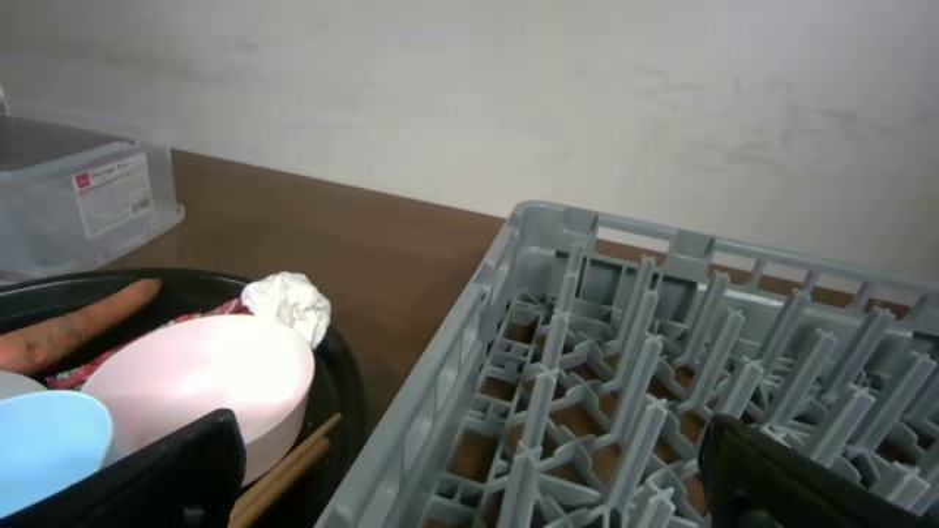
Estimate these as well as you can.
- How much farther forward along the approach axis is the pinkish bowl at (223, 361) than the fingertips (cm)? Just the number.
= 18.6
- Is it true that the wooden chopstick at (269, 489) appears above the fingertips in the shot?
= no
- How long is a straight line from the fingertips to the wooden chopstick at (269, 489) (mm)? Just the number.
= 205
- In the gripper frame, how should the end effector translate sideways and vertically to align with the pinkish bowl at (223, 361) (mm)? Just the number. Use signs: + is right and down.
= -162, 120
